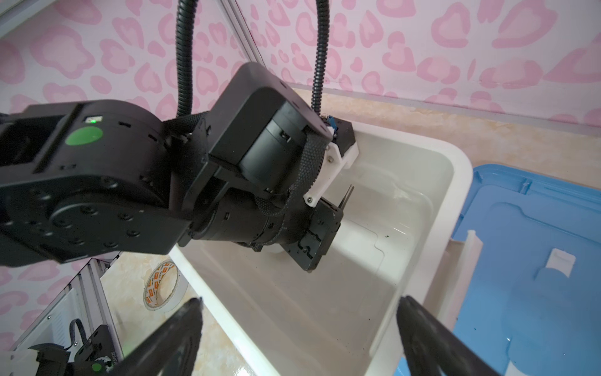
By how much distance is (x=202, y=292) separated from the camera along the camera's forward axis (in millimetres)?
205

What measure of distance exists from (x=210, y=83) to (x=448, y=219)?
0.702 meters

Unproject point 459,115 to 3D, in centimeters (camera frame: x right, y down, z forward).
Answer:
(30.4, -13.1, 39.9)

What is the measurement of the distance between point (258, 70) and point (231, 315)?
183 millimetres

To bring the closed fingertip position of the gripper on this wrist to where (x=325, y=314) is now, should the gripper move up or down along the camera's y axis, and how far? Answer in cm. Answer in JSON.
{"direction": "down", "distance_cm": 12.2}

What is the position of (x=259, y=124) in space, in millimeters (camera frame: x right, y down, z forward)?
(-22, -33, 117)

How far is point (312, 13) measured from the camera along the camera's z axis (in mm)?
477

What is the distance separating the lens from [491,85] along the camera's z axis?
0.371m

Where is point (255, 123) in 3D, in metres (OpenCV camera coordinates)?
(-0.024, -0.034, 0.116)

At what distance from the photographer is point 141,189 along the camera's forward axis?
10.3 centimetres

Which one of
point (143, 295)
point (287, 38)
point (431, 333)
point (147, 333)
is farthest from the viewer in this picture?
point (287, 38)

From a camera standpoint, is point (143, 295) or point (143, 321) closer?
point (143, 321)

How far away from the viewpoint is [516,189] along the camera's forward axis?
0.301m

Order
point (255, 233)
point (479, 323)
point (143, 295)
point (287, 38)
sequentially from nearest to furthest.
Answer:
point (255, 233) < point (479, 323) < point (143, 295) < point (287, 38)

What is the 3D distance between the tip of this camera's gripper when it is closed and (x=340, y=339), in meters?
0.248

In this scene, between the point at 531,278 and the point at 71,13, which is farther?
the point at 71,13

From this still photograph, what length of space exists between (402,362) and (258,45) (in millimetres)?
792

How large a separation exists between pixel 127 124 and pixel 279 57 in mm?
628

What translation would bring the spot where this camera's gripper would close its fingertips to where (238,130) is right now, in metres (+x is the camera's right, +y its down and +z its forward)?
(-0.032, -0.080, 0.020)

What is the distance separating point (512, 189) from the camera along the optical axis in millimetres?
303

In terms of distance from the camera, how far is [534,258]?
0.257 metres

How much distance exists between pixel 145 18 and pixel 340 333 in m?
0.727

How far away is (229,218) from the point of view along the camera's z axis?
0.489ft

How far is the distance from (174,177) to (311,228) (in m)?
0.133

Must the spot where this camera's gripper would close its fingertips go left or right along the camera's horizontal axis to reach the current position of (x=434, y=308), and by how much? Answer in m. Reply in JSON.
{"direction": "right", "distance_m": 0.091}

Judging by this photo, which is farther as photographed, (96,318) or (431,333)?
(96,318)

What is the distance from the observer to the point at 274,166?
0.421 ft
